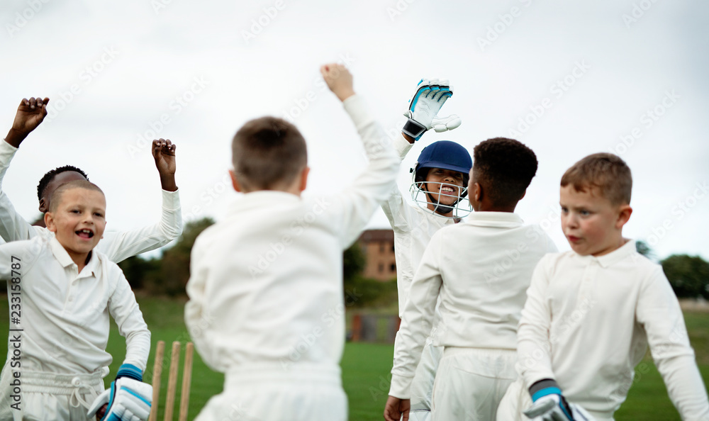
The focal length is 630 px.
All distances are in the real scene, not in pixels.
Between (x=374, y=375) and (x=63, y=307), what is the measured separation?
43.2 ft

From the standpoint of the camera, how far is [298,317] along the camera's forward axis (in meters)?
1.94

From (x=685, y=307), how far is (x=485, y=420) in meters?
33.8

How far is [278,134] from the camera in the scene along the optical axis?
2.13 metres

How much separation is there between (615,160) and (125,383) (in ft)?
7.20

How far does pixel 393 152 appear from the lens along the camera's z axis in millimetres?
2320

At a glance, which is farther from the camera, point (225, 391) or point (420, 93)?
point (420, 93)

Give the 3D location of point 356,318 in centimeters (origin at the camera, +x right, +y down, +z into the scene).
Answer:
(10, 586, 3416)

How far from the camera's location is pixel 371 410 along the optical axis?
978cm

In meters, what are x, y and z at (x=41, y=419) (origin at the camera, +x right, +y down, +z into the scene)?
(-1.40, 0.93, 2.81)

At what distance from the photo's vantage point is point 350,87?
7.59ft

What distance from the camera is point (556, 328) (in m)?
2.31

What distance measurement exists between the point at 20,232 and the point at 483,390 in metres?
2.54

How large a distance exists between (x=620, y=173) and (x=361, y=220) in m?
0.96

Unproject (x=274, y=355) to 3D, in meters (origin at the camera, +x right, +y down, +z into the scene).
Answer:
(-0.24, 0.43, 1.89)

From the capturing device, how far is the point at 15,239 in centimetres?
339

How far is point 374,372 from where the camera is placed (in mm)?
16156

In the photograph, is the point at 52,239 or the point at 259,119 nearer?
the point at 259,119

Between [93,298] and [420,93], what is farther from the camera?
[420,93]

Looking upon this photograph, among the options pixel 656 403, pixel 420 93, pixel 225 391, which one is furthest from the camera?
pixel 656 403

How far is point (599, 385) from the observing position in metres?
2.21

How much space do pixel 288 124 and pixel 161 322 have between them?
3200 cm

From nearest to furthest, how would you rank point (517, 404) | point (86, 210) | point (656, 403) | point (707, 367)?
point (517, 404) → point (86, 210) → point (656, 403) → point (707, 367)
